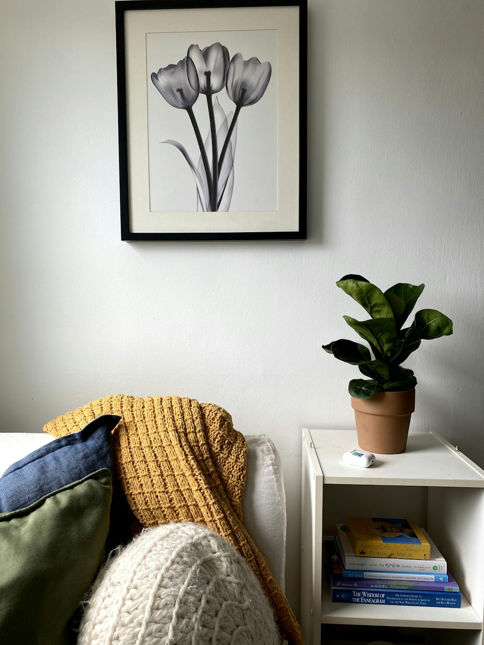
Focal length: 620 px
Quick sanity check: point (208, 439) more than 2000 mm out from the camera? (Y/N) N
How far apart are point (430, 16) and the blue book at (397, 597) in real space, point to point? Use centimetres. 114.9 cm
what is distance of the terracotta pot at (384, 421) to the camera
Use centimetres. 118.7 cm
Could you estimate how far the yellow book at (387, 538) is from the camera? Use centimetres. 117.5 cm
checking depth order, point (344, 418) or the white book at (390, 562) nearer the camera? the white book at (390, 562)
